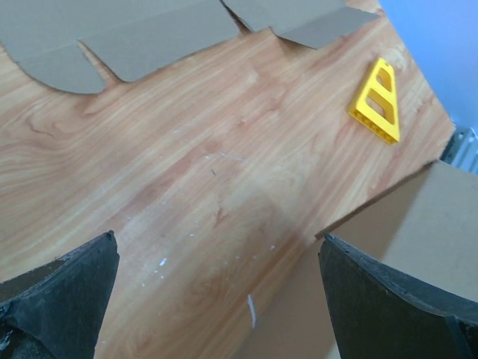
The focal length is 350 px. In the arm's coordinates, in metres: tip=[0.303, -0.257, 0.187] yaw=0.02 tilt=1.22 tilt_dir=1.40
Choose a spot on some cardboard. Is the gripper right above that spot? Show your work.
Cardboard: at (444, 227)
Where the gripper would land: (122, 269)
Gap right in the picture ≈ 0.145 m
Gap up in the picture ≈ 0.018 m
Picture right, in the arm's axes = (cos(yaw), sin(yaw)) = (cos(0.02), sin(0.02)) = (1.000, 0.020)
Picture up, in the arm's axes = (-sin(yaw), cos(yaw)) = (-0.020, 1.000)
Move = gap right × picture right + gap up × picture up = 0.145 × (1.000, 0.020) + 0.018 × (-0.020, 1.000) = (0.145, 0.021) m
Target = tip + move = (0.303, -0.257) + (0.145, 0.021) = (0.448, -0.236) m
Length of the move = √(0.145² + 0.021²) = 0.147 m
Lined up (within 0.02 m)? 0.147 ≥ 0.02, so no
